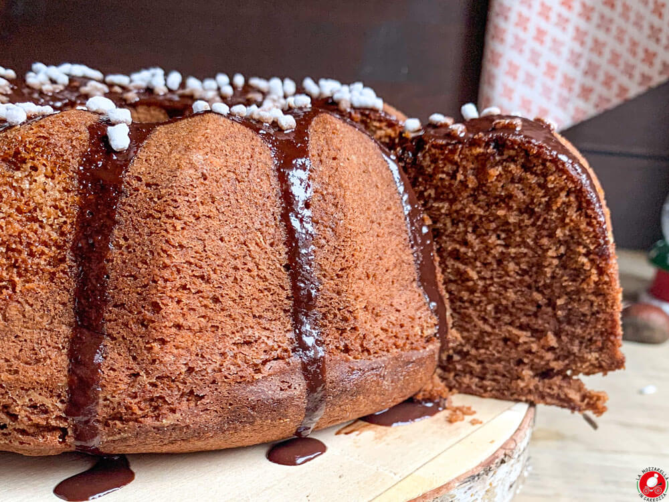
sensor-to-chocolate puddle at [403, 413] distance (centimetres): 27.2
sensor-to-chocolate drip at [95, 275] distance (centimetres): 23.1
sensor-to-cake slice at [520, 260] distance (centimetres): 27.5
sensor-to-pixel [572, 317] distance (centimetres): 27.5
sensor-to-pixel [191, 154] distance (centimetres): 23.4
